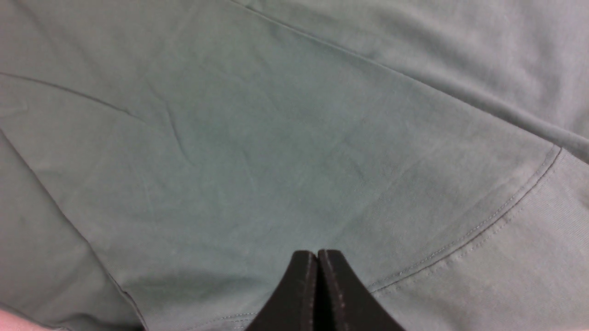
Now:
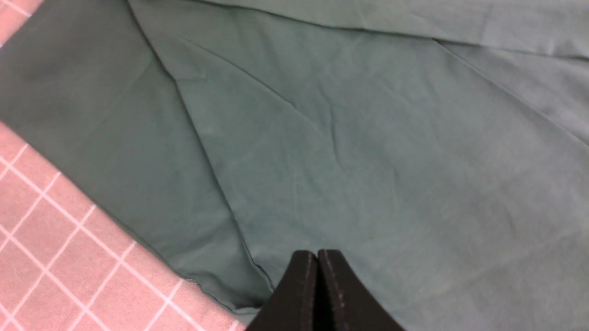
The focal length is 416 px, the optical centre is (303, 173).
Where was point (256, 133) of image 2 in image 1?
[95, 152]
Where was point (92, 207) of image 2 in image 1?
out of view
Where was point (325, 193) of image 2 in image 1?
[181, 194]
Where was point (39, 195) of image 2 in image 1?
out of view
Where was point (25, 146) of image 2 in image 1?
out of view
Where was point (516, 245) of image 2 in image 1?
[369, 191]
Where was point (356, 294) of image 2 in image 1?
on the gripper
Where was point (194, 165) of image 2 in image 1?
[38, 205]
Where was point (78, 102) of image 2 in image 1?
out of view
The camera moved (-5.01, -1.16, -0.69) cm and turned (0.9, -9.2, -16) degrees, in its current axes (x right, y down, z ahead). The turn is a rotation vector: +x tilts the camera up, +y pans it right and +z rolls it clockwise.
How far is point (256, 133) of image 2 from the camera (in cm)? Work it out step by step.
In image 1: (95, 152)
Lens distortion: small
Without the rotation = (95, 152) rotated by (-0.9, 9.2, 16) degrees = (184, 115)
Parallax in x = 184 - 256 = -72 px
Pixels from centre = 184 - 303 = -119 px
Depth = (focal length * move right - pixels from centre * move ahead) / parallax = (416 * (-5.01) - (-119) * (-0.69)) / (-72) = (-2084.16 - 82.11) / (-72) = -2166.27 / (-72) = 30.1 cm
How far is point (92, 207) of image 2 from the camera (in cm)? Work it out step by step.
In image 1: out of view, so can't triangulate
Estimated depth: about 33.3 cm
